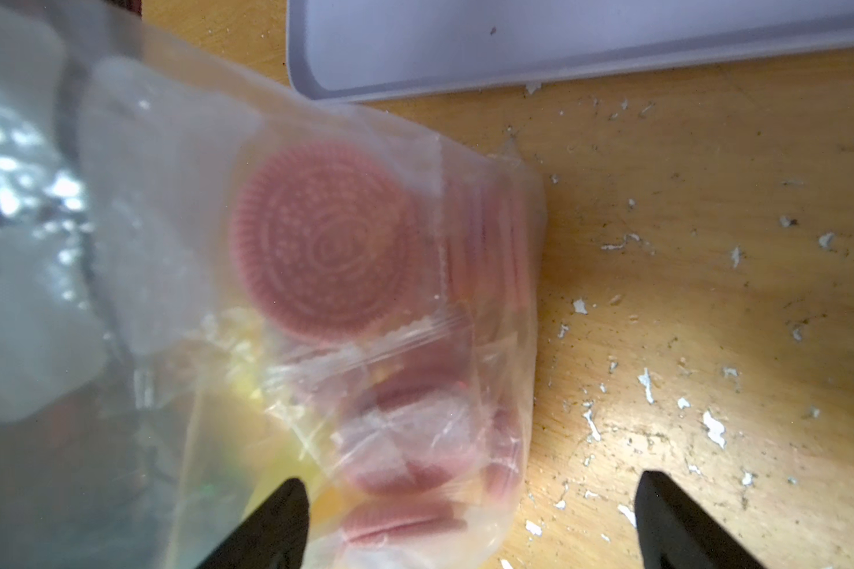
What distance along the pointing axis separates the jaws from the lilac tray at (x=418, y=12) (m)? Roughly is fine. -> Estimated 0.17m.
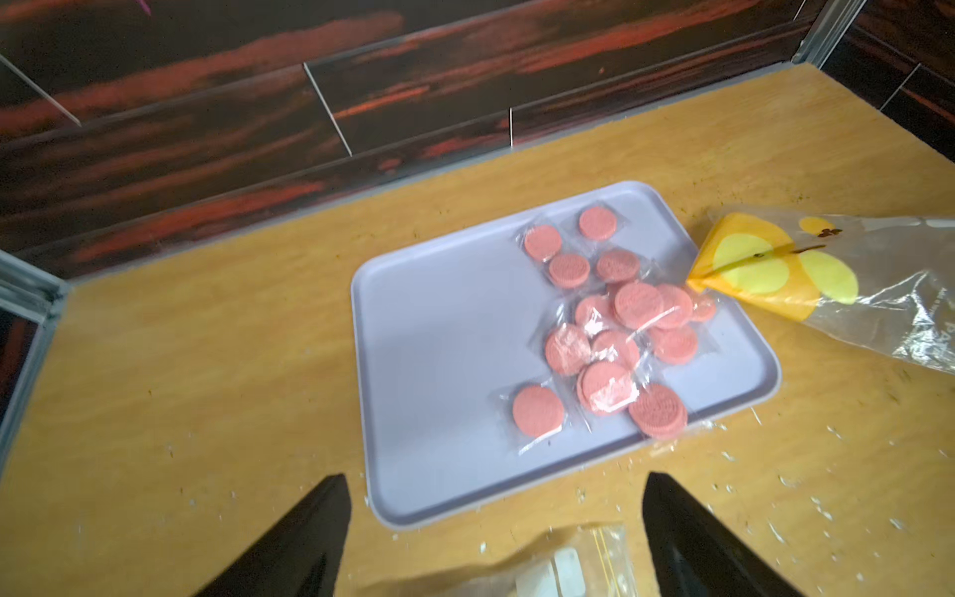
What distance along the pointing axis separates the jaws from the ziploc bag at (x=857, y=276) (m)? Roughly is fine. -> Estimated 0.19m.
